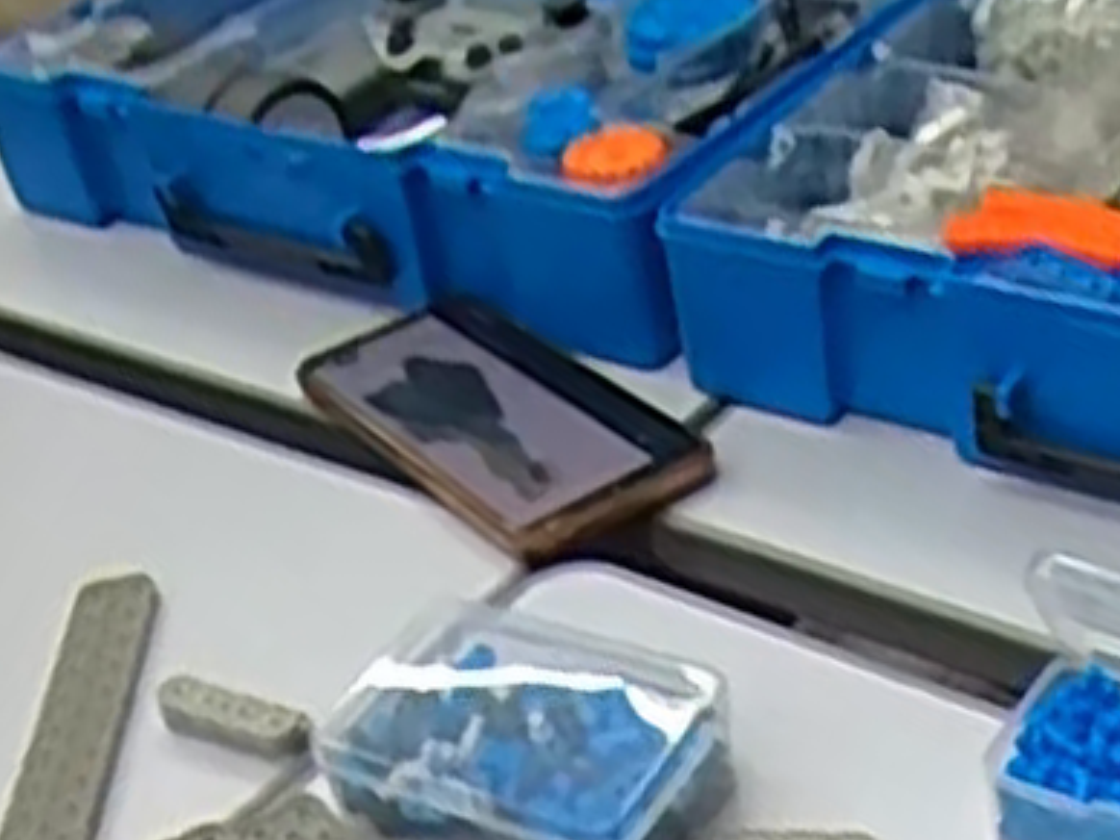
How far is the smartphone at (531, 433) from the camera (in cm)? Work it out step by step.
Edges: (299, 367), (714, 474)
Actual span across the line of sight ≈ 14.6 cm
Apparent span = √((714 - 299)² + (474 - 367)²) = 429 px
Focal length ≈ 1980 px
Depth = focal length · actual span / apparent span = 1980 · 14.6 / 429 = 67.4 cm
